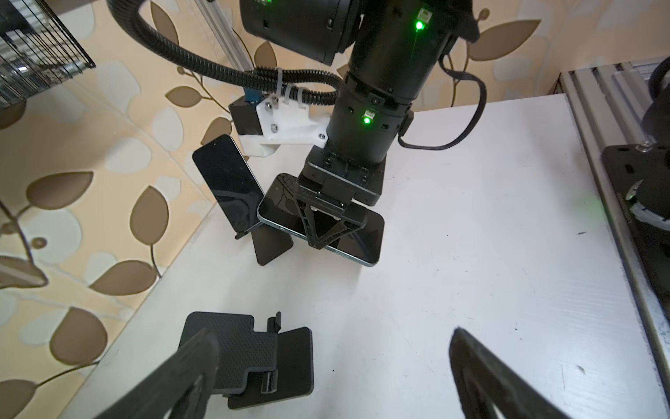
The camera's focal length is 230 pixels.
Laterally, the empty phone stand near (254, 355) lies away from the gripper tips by 8.3 cm to the left.
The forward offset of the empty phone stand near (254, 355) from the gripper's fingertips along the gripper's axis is 9.5 cm.
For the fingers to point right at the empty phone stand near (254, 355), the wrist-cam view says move down.
